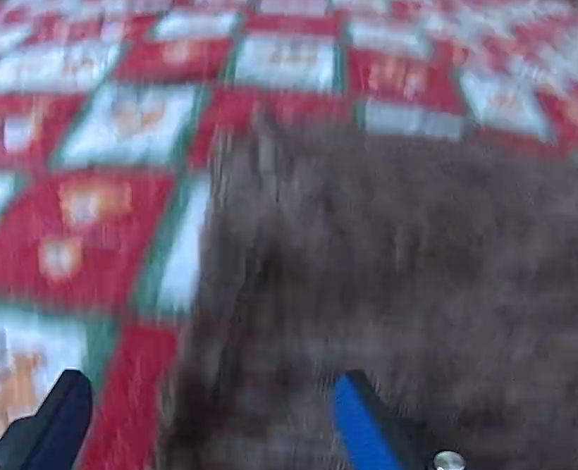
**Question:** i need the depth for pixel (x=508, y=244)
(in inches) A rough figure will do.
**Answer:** around 8 in

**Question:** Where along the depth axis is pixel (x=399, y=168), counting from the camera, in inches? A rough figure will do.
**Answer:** around 9 in

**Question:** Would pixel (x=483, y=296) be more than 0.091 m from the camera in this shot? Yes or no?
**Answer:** yes

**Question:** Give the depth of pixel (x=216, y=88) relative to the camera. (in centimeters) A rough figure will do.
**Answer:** around 30 cm

